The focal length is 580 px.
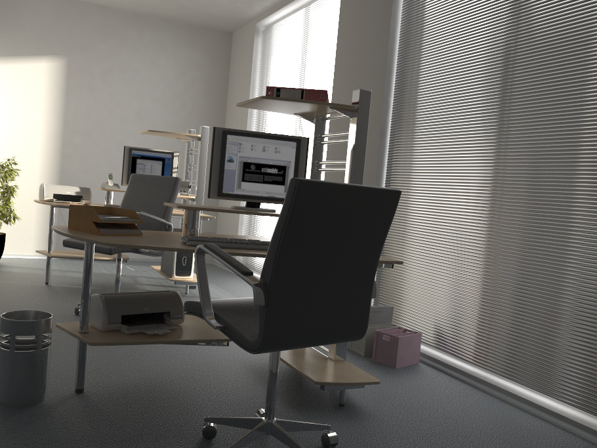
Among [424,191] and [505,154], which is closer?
[505,154]

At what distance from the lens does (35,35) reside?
6.49 m

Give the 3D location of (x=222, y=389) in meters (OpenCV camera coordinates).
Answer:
(-0.38, 0.82, 2.88)

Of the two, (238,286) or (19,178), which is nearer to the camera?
(238,286)

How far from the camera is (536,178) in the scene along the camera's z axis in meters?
3.11

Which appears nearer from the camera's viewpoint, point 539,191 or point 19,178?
point 539,191

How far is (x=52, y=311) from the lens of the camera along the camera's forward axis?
4175 millimetres

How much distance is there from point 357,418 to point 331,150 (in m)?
2.77

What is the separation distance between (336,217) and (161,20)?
597cm

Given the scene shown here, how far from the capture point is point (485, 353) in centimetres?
337

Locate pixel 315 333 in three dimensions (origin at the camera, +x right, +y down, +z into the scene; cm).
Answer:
(6, 38, 202)

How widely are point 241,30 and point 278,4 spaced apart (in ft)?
3.73

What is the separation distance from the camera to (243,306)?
225cm

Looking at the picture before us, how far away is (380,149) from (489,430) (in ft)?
7.48

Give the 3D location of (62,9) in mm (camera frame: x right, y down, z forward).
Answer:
(-2681, -2439, 6584)

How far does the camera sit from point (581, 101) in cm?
290

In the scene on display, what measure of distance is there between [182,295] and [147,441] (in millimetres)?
3031

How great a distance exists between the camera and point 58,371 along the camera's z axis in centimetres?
291

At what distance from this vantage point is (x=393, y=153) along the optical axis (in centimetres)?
430

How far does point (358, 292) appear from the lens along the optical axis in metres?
2.13

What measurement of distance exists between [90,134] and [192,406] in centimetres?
501

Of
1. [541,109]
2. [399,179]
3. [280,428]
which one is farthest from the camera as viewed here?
[399,179]

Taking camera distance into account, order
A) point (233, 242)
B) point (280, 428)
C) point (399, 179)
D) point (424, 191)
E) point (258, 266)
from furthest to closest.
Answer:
point (258, 266) > point (399, 179) > point (424, 191) > point (233, 242) > point (280, 428)
